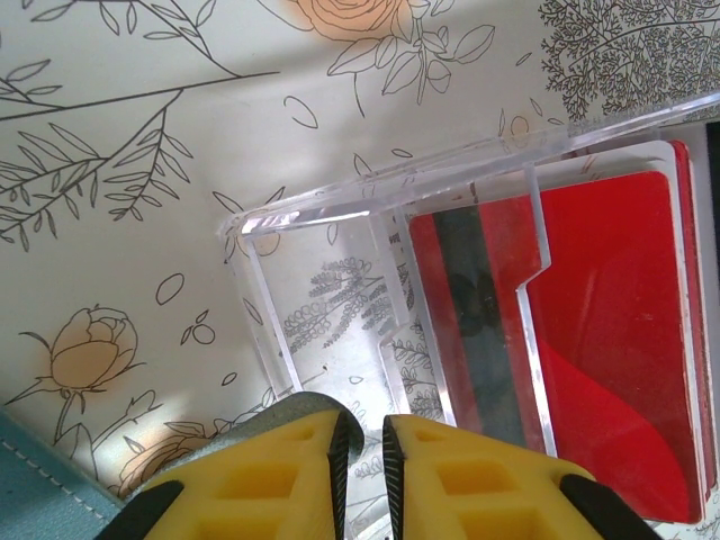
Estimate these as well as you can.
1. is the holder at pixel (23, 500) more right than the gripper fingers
No
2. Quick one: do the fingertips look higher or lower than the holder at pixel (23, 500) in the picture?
Higher
